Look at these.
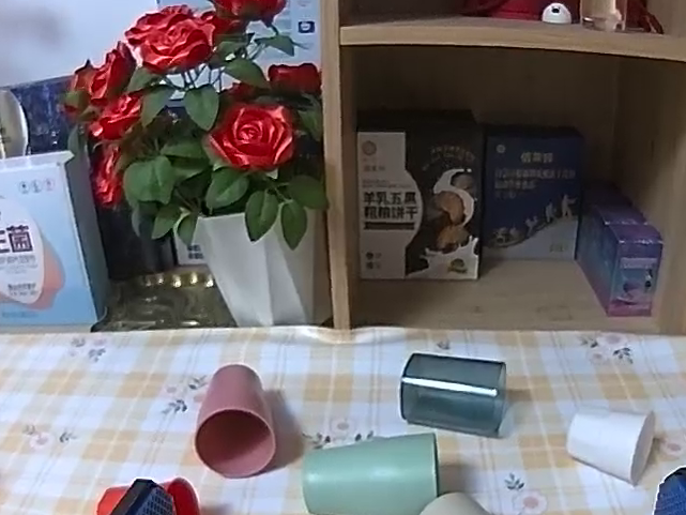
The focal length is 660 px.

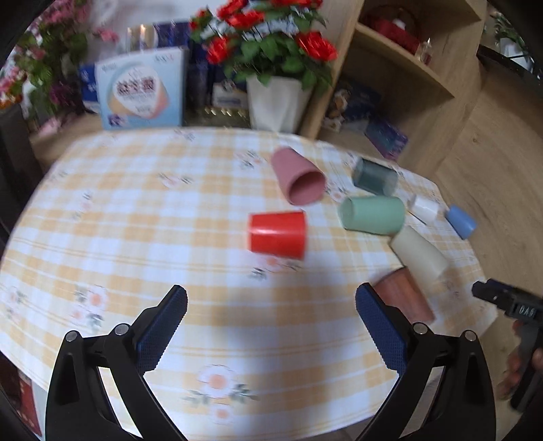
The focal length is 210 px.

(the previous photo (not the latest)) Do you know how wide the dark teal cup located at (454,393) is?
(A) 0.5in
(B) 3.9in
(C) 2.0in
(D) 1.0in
(B) 3.9in
